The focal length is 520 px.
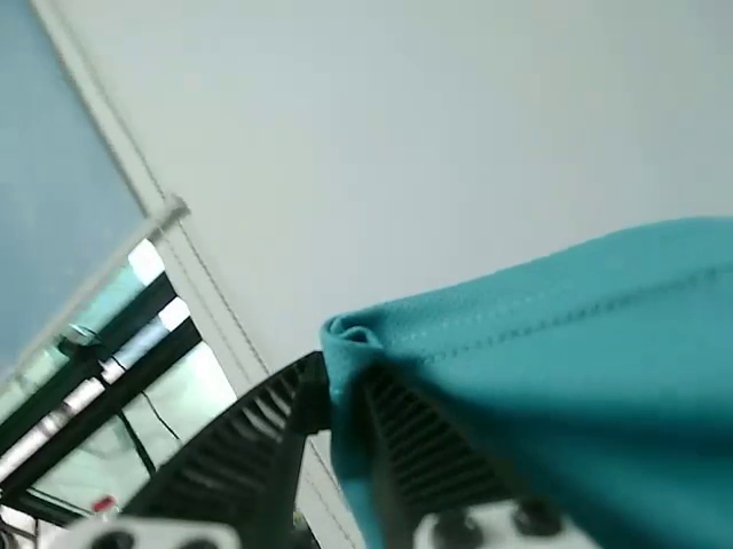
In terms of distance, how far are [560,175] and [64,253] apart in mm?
448

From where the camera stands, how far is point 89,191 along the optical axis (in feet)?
1.562

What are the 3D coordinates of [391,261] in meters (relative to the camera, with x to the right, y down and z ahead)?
(0.021, -0.005, 0.318)

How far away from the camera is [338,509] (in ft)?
0.956

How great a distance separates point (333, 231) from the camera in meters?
0.340

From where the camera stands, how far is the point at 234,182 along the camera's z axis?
38.4cm

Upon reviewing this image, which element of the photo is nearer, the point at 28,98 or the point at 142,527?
the point at 142,527

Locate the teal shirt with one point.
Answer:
[550,343]

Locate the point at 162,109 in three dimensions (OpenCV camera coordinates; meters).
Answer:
(-0.157, -0.129, 0.421)

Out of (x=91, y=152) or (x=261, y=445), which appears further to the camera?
(x=91, y=152)

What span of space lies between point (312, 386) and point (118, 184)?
0.402 metres

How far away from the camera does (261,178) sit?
0.371 meters

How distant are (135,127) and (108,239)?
0.337 feet

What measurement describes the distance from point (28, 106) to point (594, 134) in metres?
0.534

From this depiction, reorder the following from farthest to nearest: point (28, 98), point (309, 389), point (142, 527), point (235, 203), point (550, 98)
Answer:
point (28, 98)
point (235, 203)
point (550, 98)
point (309, 389)
point (142, 527)

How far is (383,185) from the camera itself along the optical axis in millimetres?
322

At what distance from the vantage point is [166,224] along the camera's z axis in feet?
1.341

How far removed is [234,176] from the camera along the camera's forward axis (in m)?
0.384
